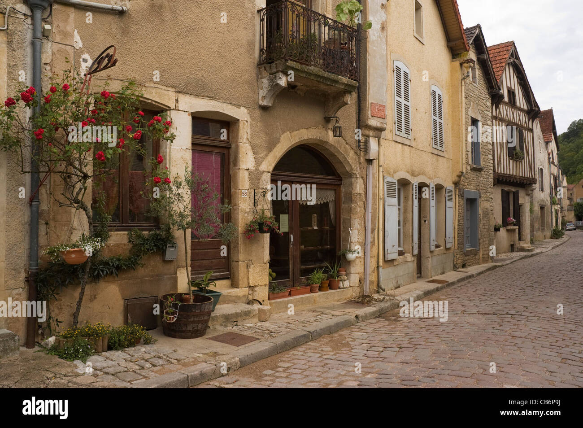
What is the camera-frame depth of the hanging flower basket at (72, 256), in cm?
463.3
